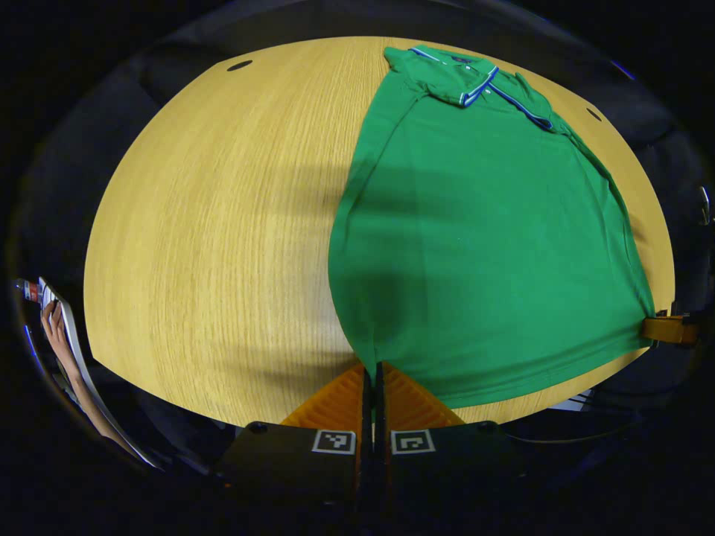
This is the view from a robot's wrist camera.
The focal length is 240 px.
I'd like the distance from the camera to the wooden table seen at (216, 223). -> About 174 millimetres
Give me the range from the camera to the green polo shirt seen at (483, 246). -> About 166 millimetres
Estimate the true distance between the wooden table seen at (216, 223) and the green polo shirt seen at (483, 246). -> About 219 millimetres
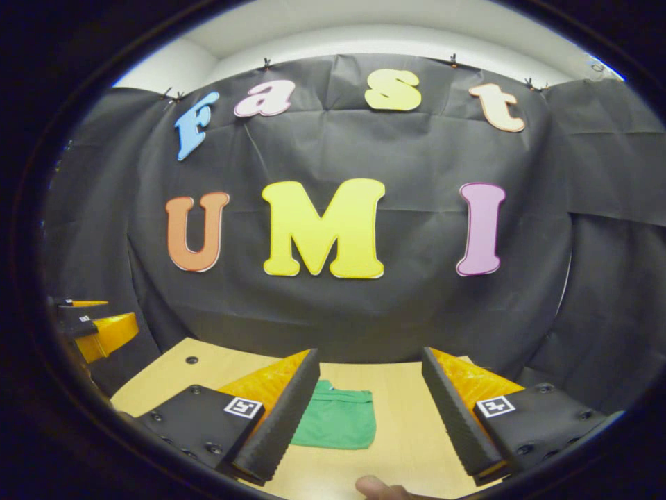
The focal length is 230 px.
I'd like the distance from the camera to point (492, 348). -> About 575 millimetres
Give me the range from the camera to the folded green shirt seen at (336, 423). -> About 382 millimetres
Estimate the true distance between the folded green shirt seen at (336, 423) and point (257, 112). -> About 1117 millimetres
